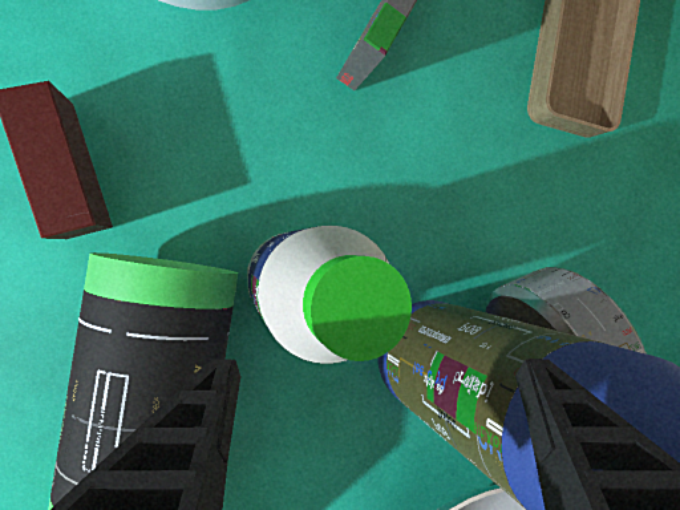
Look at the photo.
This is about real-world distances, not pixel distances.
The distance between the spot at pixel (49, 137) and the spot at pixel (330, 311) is 15 centimetres.
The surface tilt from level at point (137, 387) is 1 degree.
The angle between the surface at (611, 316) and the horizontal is 32 degrees.
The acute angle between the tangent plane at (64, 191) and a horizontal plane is 0 degrees.
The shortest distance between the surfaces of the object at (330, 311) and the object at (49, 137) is 7 centimetres.
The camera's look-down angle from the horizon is 75 degrees.
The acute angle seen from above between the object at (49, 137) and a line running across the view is 74 degrees.
